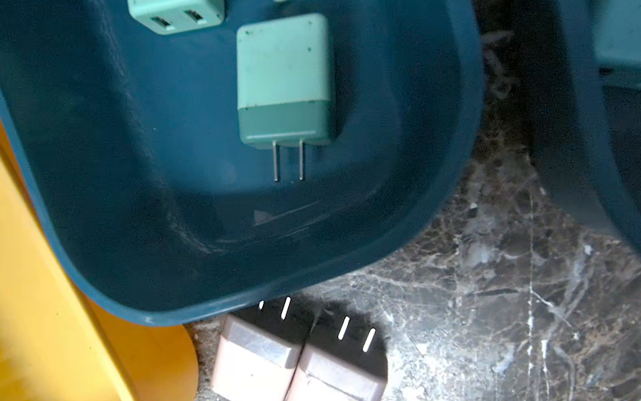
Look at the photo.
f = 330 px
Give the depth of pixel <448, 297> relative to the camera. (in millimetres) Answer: About 162 millimetres from the camera.
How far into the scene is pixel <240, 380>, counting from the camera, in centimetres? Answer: Close to 15.6 centimetres.
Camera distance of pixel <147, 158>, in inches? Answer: About 7.2 inches from the camera.
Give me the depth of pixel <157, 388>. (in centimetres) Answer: Around 13.9 centimetres.
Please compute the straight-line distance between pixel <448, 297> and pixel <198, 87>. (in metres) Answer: Around 0.164 metres.
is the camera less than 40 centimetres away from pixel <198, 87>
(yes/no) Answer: Yes.
